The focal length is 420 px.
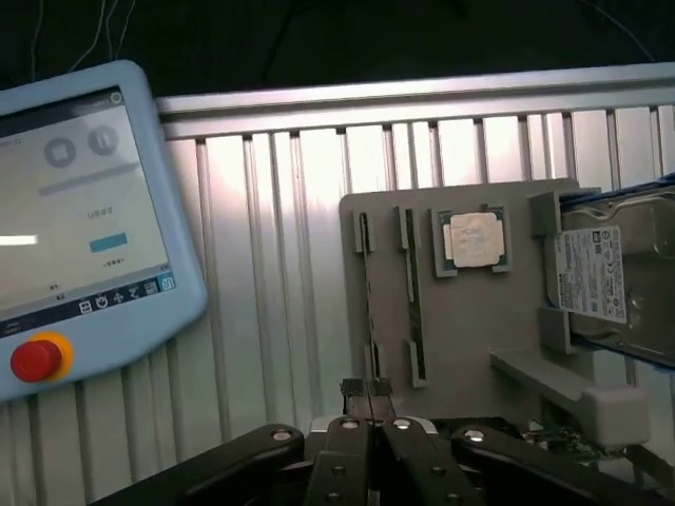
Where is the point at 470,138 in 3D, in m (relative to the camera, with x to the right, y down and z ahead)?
(0.117, -0.104, 0.361)

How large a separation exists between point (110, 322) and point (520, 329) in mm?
331

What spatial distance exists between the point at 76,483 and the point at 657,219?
0.47 m

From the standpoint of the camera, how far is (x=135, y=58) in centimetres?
118.1

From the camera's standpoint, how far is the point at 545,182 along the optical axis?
35.6 centimetres

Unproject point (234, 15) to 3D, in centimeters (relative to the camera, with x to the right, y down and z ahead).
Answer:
(-28.8, -68.8, 116.5)

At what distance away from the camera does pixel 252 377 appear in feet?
1.15

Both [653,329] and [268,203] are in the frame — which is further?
[268,203]

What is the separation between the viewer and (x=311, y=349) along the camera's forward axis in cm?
35.4

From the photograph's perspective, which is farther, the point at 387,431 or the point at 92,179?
the point at 92,179

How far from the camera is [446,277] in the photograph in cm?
35.0

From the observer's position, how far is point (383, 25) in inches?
46.11

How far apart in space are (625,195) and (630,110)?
16.6cm

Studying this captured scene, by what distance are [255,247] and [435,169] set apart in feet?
0.55

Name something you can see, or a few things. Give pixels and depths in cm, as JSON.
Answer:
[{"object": "grey tray", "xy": [464, 349], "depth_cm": 35.0}]

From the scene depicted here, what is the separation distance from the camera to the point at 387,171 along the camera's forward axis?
1.181ft

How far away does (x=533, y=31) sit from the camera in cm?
120.8

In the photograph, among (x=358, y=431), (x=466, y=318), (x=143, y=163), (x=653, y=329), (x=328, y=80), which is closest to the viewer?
(x=358, y=431)
